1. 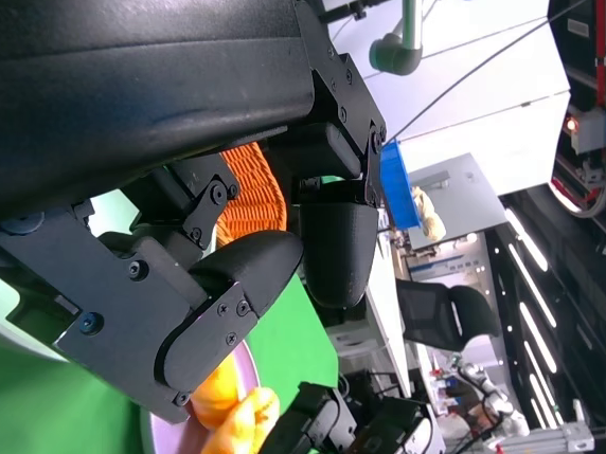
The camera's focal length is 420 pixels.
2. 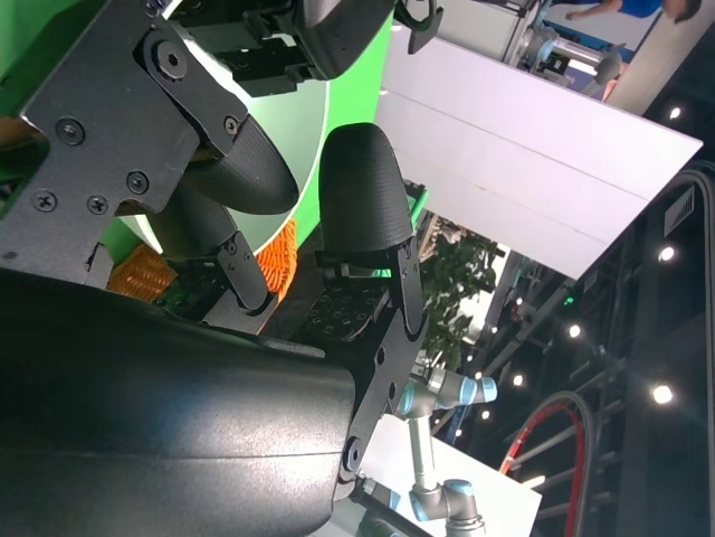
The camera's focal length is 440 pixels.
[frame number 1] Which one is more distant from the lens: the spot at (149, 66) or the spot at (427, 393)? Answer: The spot at (427, 393)
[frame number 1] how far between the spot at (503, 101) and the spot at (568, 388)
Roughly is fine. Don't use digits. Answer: Four hundred thirty-three centimetres
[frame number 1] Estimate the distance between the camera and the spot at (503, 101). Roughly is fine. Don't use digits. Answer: One hundred seventy-three centimetres
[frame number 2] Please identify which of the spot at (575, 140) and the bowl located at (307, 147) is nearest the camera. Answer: The bowl located at (307, 147)
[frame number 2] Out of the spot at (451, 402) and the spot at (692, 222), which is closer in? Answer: The spot at (451, 402)
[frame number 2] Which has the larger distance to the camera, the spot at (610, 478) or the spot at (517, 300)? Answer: The spot at (517, 300)
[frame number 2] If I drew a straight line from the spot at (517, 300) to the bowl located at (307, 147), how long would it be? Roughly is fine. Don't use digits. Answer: Five hundred ninety-five centimetres
